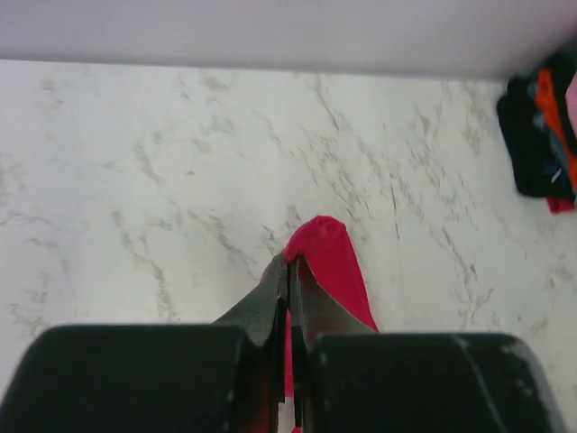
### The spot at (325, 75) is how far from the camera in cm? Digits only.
55.8

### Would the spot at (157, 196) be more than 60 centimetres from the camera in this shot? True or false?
False.

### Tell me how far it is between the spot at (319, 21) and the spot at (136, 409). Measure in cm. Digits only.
52.2

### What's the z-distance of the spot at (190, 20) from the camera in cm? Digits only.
45.7

